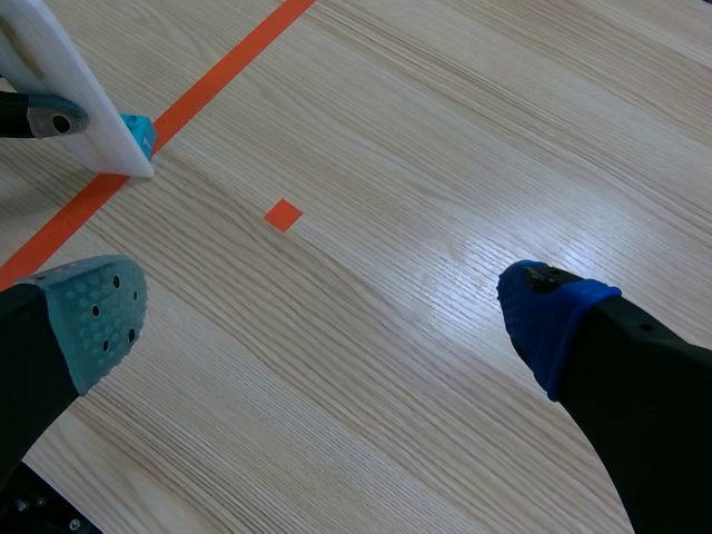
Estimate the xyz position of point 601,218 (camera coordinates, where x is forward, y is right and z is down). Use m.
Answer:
(0.318, 0.175, -0.034)

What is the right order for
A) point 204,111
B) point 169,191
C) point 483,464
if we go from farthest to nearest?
point 204,111 → point 169,191 → point 483,464

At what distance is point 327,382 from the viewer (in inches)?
10.58

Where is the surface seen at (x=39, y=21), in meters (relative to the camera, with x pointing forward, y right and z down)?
(0.202, -0.152, -0.114)

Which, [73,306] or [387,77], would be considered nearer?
[73,306]

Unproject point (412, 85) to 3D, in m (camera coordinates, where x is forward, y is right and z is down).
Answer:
(0.348, 0.040, -0.144)

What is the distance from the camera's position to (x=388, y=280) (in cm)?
29.3

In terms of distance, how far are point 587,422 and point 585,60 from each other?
1.241 feet

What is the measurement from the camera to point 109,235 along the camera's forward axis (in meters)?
0.292

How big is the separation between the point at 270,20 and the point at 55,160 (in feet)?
0.662

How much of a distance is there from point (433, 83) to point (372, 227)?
0.138m

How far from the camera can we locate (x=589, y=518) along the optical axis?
250mm

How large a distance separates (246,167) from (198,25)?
0.473 feet

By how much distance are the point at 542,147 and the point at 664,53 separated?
161 millimetres

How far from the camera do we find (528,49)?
36.8 cm

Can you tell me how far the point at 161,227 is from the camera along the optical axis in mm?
296

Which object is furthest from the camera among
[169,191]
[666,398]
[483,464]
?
[169,191]

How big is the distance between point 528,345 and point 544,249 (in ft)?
0.746

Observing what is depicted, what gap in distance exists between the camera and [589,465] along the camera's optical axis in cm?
26.0

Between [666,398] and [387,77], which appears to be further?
[387,77]

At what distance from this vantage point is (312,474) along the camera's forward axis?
0.824 ft

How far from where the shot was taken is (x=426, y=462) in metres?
0.256

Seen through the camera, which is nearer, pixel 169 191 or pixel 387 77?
pixel 169 191
